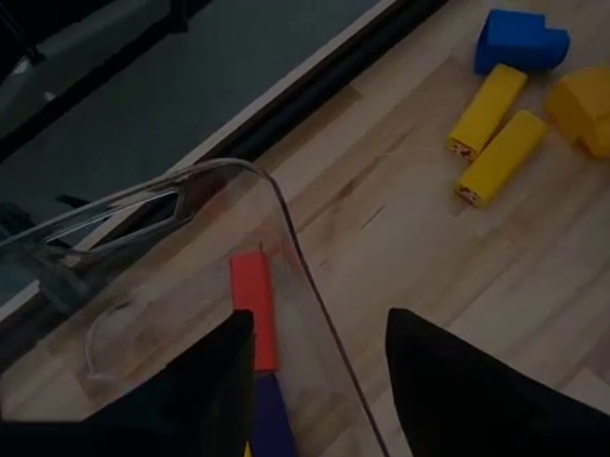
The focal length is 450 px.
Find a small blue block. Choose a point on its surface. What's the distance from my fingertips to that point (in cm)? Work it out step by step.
Where the fingertips would meet: pixel (327, 334), depth ≈ 11.0 cm
Small blue block: pixel (521, 44), depth ≈ 31.4 cm
Ahead = object depth - fingertip depth = 31.4 - 11.0 = 20.4 cm
Right of the fingertips ≈ 15.5 cm
Down from the fingertips ≈ -16.7 cm
Total distance = √(ahead² + right² + down²) = √(20.4² + 15.5² + (-16.7)²) = 30.6 cm
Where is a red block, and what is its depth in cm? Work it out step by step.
Location: (249, 271)
Opposite edges: (247, 251), (259, 371)
Size in pixels = √((259 - 247)² + (371 - 251)²) = 121 px
Physical size ≈ 7.7 cm
Distance from the camera = focal length · physical size / size in pixels = 450 · 7.7 / 121 = 28.6 cm
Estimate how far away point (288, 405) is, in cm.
28.3
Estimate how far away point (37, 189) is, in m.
1.359
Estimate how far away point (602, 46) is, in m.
0.344
